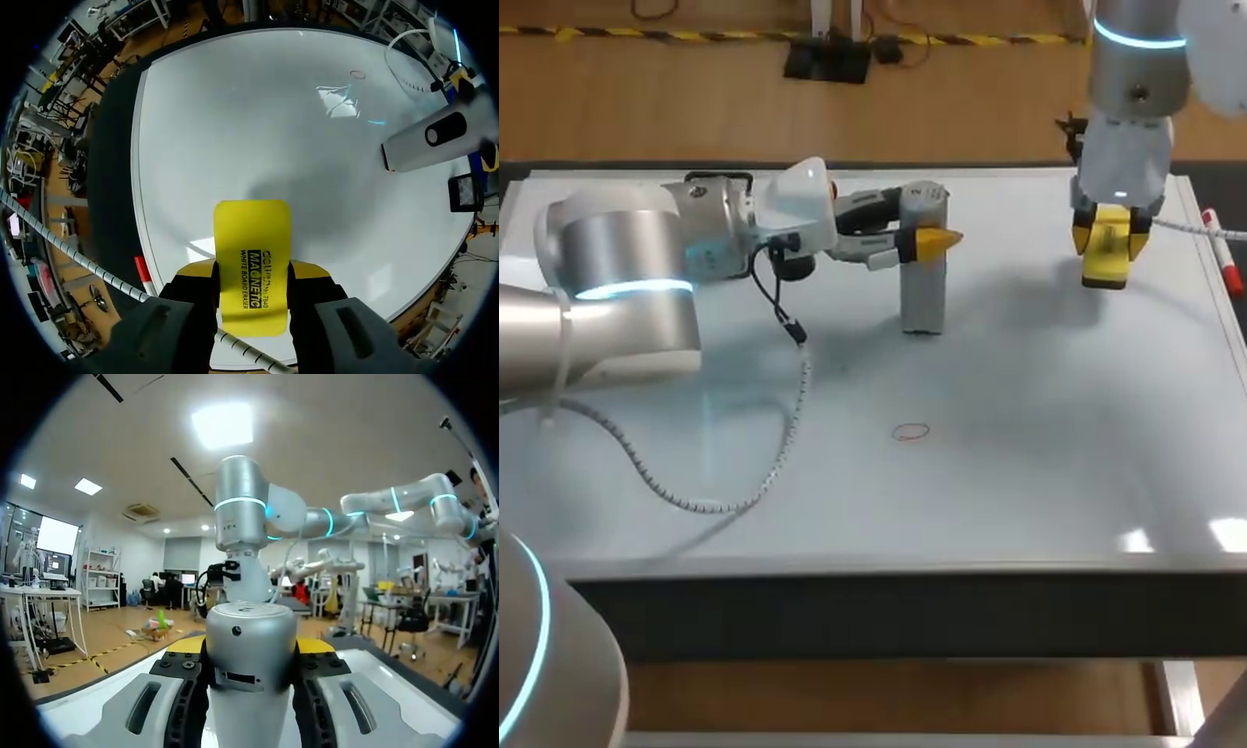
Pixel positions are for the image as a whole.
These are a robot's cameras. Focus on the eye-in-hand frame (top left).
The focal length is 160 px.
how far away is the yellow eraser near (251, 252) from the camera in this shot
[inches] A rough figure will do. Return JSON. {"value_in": 4}
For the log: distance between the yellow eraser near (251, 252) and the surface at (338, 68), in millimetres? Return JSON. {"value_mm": 291}
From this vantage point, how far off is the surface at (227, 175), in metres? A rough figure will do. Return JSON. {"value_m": 0.18}
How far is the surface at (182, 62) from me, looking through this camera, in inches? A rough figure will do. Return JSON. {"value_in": 8}
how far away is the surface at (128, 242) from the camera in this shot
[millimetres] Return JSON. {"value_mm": 174}
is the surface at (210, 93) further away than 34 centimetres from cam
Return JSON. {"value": false}
